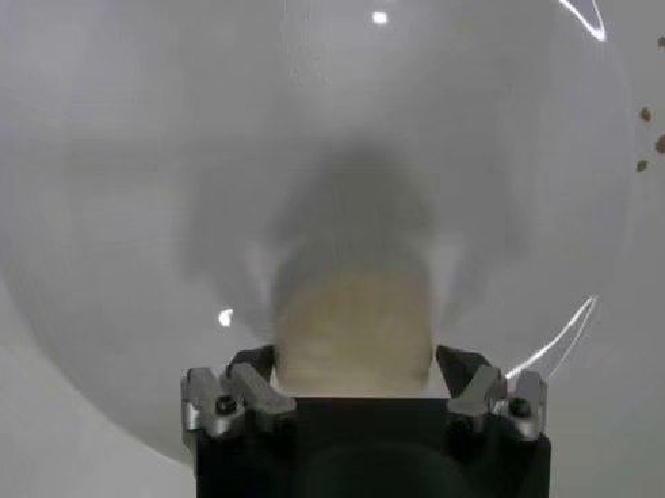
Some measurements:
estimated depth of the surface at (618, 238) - 25.3cm
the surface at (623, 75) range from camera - 25.0cm
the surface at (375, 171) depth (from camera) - 23.9cm
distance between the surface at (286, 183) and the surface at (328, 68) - 6.3cm
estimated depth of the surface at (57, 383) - 23.1cm
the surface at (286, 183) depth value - 23.4cm
